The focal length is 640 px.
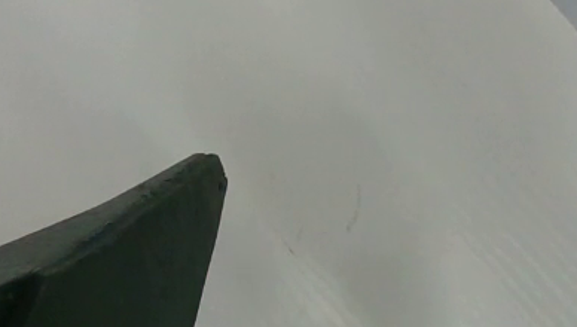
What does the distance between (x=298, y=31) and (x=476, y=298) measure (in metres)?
0.127

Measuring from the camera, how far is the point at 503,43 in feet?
0.868

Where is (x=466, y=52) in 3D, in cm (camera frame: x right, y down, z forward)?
(7.6, -4.7, 26.3)

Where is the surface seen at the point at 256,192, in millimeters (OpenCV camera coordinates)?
(-11, 10, 249)

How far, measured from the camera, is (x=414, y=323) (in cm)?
24.2

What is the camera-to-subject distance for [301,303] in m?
0.242

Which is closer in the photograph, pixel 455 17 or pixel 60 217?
pixel 60 217

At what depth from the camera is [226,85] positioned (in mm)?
257

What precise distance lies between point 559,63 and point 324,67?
0.340 ft

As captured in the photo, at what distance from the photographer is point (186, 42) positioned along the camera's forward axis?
26.0 cm

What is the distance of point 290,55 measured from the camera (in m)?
0.260

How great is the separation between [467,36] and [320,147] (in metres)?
0.081

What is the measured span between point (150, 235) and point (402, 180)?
0.151 m

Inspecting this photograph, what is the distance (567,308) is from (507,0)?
0.132 meters

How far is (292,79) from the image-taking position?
10.18 inches

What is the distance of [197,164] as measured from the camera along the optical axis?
14.0cm

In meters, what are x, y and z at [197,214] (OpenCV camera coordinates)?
(-0.018, 0.010, 0.138)

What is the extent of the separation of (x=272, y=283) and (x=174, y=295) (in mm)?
118

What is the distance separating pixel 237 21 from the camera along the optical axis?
0.262 meters
